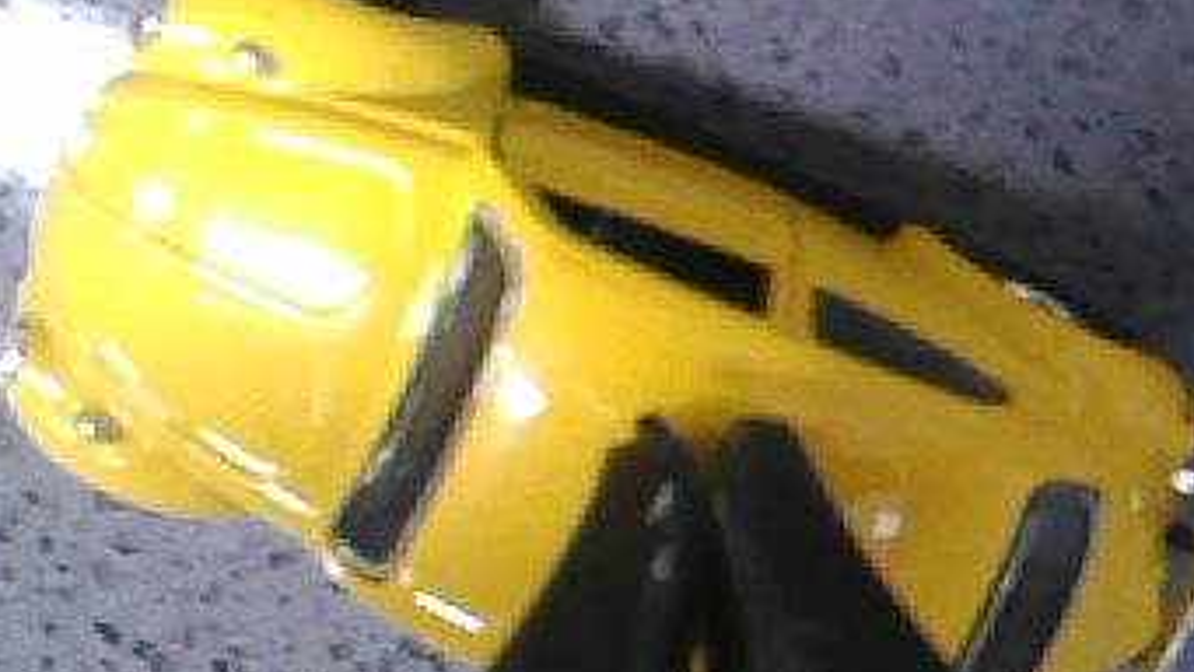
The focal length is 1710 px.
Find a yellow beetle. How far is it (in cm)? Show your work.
Location: (355, 295)
Opposite edges: (67, 157), (1165, 661)
Span in the image = sqrt((1165 - 67)^2 + (661 - 157)^2) = 1208 px
True span ≈ 10.0 cm
Distance from the camera = focal length * true span / span in the image = 1710 * 10.0 / 1208 = 14.2 cm
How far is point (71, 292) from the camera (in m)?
0.135
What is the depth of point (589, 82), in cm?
15.9
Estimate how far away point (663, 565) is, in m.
0.095
